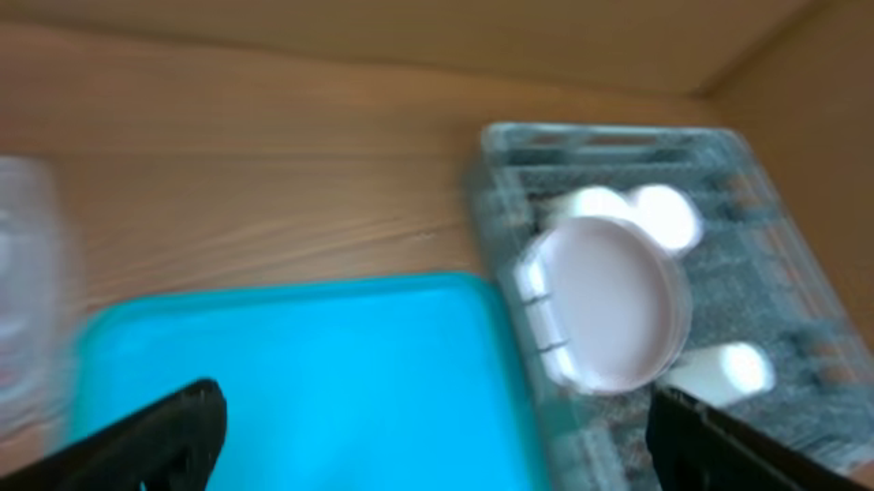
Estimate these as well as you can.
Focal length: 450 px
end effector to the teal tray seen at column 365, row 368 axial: 0.289 meters
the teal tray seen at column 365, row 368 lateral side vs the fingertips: left
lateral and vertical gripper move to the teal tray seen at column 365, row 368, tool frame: 0.076 meters left and 0.247 meters down
